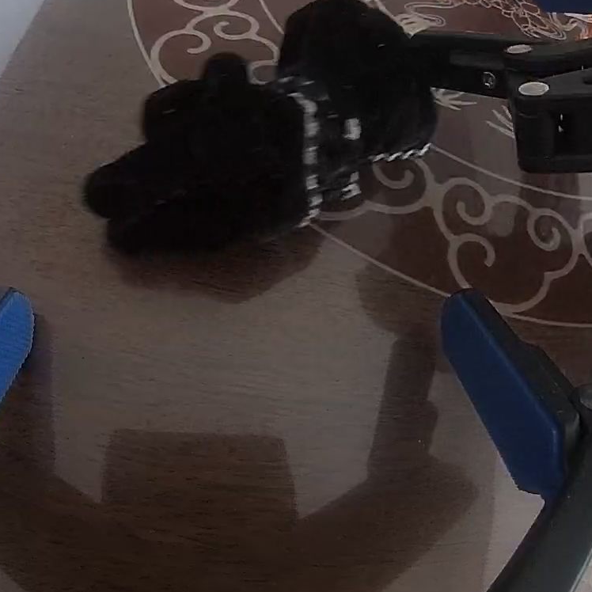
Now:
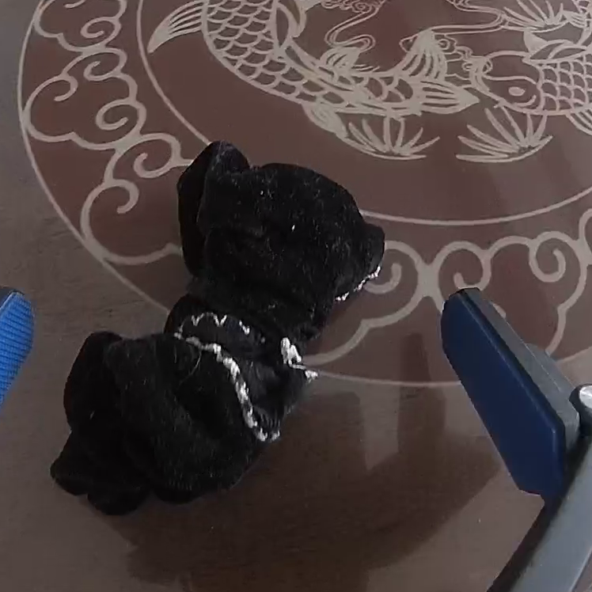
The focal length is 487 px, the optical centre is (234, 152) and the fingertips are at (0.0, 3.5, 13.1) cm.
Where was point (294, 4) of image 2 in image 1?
out of view
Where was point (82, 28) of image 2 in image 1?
out of view
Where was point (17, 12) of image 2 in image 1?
out of view
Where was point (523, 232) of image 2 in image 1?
[528, 199]
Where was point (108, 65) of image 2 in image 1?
out of view
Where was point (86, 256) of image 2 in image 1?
[146, 71]
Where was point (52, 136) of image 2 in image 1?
out of view
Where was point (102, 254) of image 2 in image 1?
[160, 73]
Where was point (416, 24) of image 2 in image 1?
[483, 26]
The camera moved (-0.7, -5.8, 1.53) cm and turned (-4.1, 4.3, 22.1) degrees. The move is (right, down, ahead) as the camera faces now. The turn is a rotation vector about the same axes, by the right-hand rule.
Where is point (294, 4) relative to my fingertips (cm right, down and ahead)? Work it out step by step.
Match in image 1: out of view, so can't triangulate
Depth ≈ 20.5 cm
Right of the camera ≈ 2.6 cm
Down from the camera ≈ -6.5 cm
From the fingertips = (right, down, depth) - fingertips = (2.6, -6.5, 20.5) - (0.0, 3.5, 13.1) = (2.6, -10.0, 7.4) cm
Between the fingers? no
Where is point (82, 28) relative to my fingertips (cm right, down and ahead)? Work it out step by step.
Match in image 1: out of view, so can't triangulate
Depth ≈ 21.1 cm
Right of the camera ≈ -7.0 cm
Down from the camera ≈ -5.7 cm
From the fingertips = (right, down, depth) - fingertips = (-7.0, -5.7, 21.1) - (0.0, 3.5, 13.1) = (-7.0, -9.2, 8.0) cm
Between the fingers? no
